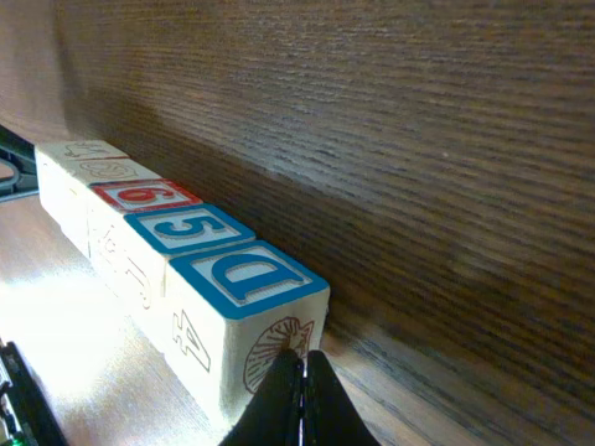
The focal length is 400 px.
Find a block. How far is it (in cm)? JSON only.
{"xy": [243, 302], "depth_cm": 8.8}
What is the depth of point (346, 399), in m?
0.068
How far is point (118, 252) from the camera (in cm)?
12.3
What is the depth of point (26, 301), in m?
0.427
